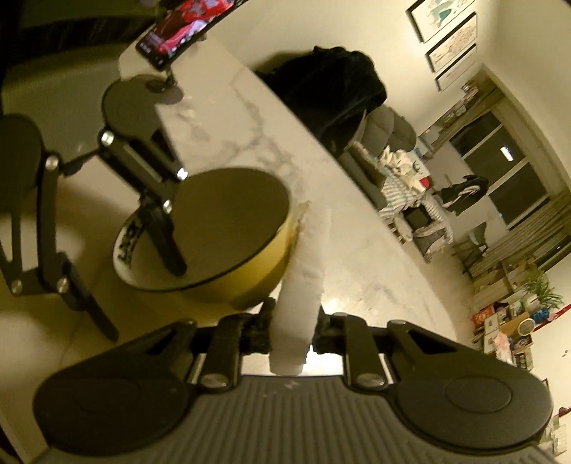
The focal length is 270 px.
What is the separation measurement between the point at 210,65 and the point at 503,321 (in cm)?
341.0

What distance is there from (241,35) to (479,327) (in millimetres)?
3614

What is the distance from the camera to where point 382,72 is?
148.9 cm

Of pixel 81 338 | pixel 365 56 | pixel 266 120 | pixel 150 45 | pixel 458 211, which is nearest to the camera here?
pixel 81 338

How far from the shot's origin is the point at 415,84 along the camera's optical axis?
190.1cm

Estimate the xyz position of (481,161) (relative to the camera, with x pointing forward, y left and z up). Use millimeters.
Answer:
(3459, -3087, 1261)

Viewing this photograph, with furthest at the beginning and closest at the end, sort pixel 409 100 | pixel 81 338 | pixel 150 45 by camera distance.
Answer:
1. pixel 409 100
2. pixel 150 45
3. pixel 81 338

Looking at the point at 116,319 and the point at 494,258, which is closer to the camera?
the point at 116,319

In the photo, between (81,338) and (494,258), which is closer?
(81,338)

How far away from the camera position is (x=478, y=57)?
1884mm

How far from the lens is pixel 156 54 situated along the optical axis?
218 millimetres

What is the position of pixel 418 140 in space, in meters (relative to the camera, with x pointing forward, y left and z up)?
(3.262, -1.736, 1.366)

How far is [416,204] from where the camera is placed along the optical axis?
262.3 cm

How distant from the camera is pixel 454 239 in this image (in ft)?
12.780

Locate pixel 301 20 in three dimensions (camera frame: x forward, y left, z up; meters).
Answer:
(0.828, -0.030, 0.906)

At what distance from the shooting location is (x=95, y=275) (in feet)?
0.488

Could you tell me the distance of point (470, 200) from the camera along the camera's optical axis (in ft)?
9.786

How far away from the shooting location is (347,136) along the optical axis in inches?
38.48

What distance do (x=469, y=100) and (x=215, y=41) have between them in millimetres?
3974

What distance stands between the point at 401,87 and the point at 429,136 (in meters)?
2.152

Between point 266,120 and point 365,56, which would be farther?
point 365,56

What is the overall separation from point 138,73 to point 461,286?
4049 millimetres

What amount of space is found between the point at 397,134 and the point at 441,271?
174.8cm
